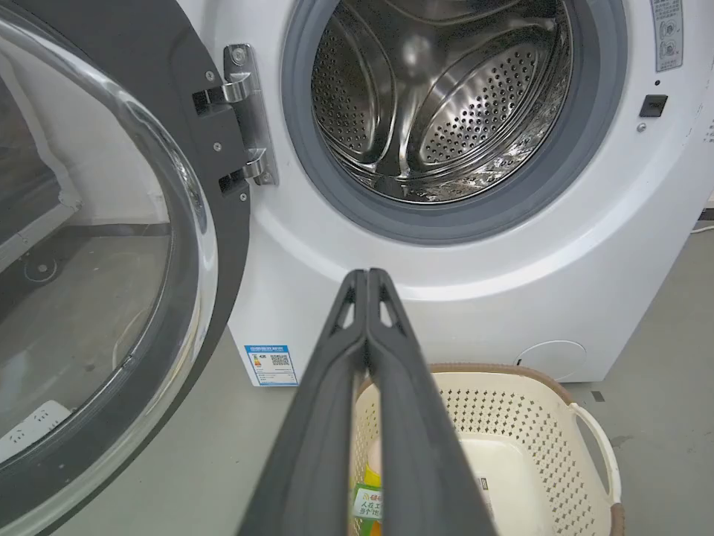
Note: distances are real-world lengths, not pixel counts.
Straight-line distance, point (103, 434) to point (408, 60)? Approximately 27.4 inches.
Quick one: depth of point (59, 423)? Estimated at 11.4 inches.
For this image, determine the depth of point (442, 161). It's roughly 29.3 inches from the lens.
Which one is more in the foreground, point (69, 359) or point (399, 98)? I'd say point (69, 359).
